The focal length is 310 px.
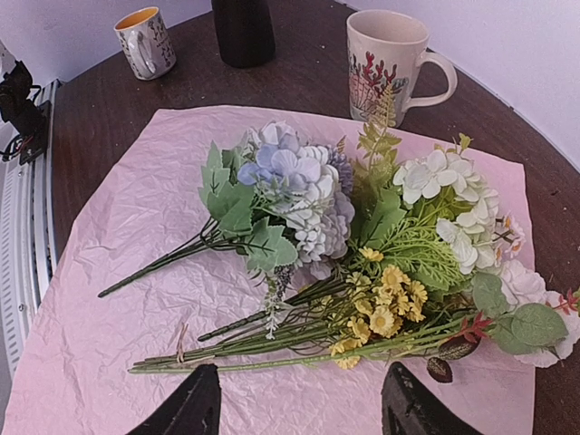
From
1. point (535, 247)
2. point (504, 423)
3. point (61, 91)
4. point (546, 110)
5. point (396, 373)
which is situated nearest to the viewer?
point (396, 373)

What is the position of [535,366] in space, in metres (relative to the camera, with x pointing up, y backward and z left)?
(-0.152, -0.217, -0.242)

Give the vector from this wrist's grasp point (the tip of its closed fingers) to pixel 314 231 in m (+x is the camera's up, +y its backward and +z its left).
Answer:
(0.043, -0.128, -0.012)

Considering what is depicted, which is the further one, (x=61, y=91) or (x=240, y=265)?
(x=61, y=91)

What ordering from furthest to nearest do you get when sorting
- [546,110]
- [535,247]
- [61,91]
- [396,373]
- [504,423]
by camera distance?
[61,91], [546,110], [535,247], [504,423], [396,373]

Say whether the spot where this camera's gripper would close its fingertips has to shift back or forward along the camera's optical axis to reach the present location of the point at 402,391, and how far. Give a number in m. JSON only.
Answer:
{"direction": "back", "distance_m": 0.021}

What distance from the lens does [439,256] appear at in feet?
0.765

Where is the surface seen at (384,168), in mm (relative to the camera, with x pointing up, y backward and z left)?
(45, -286, -87)

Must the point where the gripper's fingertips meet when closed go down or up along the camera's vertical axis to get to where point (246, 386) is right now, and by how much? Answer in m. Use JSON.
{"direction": "down", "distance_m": 0.095}

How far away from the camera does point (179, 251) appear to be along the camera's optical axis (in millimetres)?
295

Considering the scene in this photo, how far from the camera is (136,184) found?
35.5cm

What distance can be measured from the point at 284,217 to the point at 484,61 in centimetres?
48.4

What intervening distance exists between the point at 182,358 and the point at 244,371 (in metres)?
0.057

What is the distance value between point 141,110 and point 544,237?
0.615 meters

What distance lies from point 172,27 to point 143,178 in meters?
0.500

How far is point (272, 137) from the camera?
0.259 meters

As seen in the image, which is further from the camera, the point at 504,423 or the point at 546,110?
the point at 546,110

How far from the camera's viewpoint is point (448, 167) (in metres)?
0.209

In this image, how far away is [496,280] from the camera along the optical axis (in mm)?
215

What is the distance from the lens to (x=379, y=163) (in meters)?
0.288

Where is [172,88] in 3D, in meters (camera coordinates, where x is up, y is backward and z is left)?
(0.218, -0.470, 0.209)

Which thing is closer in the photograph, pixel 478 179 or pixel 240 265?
pixel 478 179

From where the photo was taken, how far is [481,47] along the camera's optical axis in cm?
41.3

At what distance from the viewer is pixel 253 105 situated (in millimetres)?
427

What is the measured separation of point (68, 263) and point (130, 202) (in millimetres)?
112

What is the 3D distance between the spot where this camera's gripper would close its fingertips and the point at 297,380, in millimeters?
173

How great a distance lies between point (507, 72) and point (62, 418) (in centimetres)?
78.7
